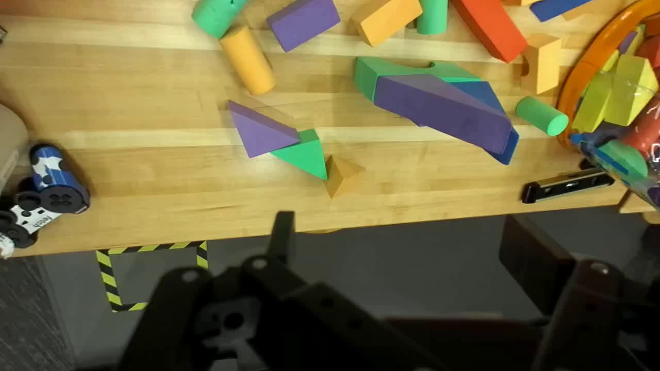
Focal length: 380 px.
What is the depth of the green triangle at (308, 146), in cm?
55.0
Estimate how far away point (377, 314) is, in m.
2.335
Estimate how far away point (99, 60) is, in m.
0.432
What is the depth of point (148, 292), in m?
1.858
